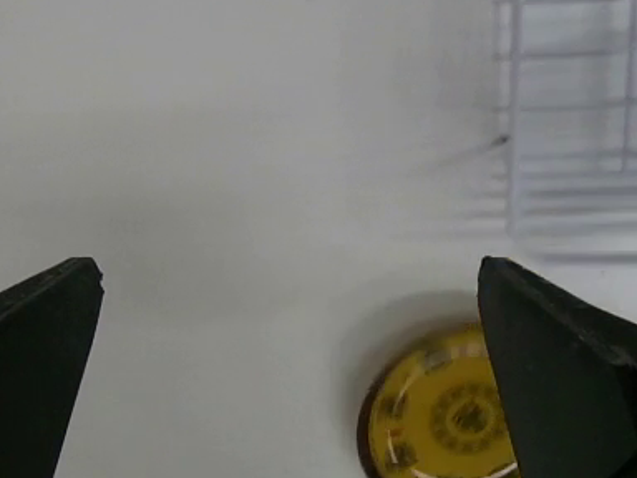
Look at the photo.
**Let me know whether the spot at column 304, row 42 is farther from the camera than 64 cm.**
no

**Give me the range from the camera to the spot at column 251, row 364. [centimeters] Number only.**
45.2

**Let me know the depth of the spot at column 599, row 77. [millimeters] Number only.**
370

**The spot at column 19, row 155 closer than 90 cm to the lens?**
yes

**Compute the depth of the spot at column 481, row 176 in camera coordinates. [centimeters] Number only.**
39.5

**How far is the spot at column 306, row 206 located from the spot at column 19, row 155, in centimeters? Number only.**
19.3

